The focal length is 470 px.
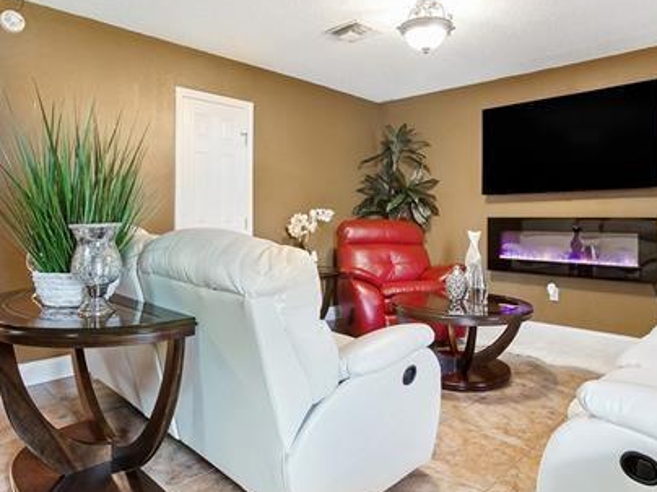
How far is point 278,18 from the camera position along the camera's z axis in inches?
129

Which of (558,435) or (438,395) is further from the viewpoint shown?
(438,395)

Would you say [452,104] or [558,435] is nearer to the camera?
[558,435]

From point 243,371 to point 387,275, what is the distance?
280 centimetres

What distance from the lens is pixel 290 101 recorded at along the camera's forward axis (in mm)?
4698

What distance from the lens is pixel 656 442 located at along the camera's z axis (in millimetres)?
1125

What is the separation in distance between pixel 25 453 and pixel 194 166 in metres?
2.45

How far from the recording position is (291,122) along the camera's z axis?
4.74 meters

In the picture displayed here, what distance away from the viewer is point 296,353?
4.93 feet

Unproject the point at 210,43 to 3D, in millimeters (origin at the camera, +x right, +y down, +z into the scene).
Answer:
(-949, -1646, 3746)

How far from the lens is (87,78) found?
3289 millimetres

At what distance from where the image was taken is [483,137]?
472 centimetres

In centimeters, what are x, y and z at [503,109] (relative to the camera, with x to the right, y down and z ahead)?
(173, -135, 455)

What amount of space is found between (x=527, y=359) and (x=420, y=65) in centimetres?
272

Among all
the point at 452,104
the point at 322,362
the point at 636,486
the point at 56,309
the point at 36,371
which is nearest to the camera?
the point at 636,486

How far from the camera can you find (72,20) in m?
3.21

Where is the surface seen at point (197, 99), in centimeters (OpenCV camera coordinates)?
(-110, -124, 394)

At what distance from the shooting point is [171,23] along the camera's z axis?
3368mm

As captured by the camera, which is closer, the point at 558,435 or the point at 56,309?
the point at 558,435

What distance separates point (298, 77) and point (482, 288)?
9.54ft

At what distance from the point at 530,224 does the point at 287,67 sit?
275 cm

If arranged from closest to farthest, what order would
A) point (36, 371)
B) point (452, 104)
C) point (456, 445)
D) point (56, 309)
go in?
point (56, 309)
point (456, 445)
point (36, 371)
point (452, 104)

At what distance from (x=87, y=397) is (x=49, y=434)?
505 mm
